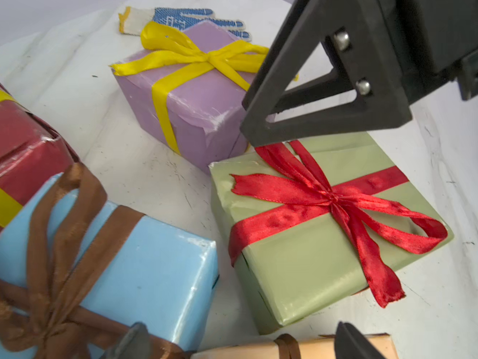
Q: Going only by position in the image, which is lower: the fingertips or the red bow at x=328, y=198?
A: the fingertips
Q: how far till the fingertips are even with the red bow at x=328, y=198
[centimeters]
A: roughly 11.2 centimeters
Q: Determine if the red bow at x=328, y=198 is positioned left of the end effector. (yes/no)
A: no
